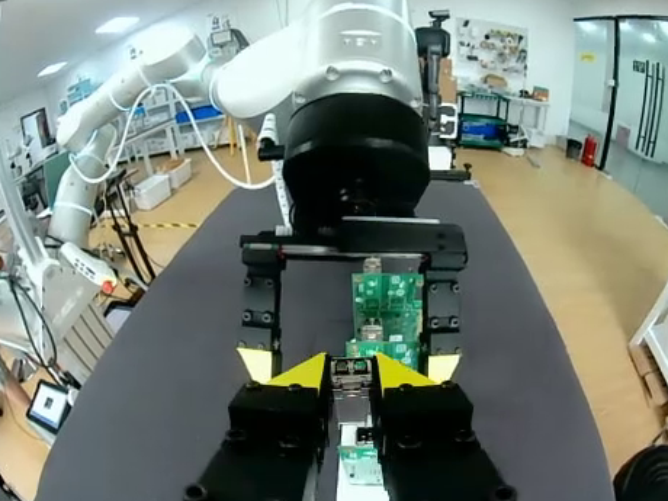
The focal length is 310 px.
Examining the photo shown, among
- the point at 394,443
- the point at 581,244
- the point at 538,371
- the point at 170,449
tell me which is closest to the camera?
the point at 394,443

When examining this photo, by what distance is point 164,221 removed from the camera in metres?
2.509

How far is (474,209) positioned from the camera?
0.641 m

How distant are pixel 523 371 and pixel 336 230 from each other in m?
0.302

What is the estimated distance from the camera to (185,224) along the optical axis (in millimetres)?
2396

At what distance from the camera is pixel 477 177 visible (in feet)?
8.633

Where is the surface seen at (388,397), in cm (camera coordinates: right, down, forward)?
(1.7, 4.8, 9.1)

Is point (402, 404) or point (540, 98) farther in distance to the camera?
point (540, 98)

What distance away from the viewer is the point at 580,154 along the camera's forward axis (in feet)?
10.051

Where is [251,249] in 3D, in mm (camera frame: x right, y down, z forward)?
(-50, -1, 182)

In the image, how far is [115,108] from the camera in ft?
1.712

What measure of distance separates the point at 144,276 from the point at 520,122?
182.09 inches

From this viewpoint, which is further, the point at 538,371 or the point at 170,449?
the point at 538,371

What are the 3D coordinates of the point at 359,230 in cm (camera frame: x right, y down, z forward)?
(1.5, -1.2, 17.6)

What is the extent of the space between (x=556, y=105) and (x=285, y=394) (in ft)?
16.293

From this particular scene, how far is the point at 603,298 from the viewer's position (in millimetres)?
1206

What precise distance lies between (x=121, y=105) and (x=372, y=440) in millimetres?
777

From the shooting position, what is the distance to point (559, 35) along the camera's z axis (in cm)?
258.2

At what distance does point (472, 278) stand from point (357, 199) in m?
0.380

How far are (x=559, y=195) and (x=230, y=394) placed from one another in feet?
9.778

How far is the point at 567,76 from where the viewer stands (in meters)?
2.904

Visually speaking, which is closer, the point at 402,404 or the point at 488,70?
the point at 402,404

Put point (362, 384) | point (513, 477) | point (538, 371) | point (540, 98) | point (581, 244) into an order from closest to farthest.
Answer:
point (362, 384), point (513, 477), point (538, 371), point (581, 244), point (540, 98)
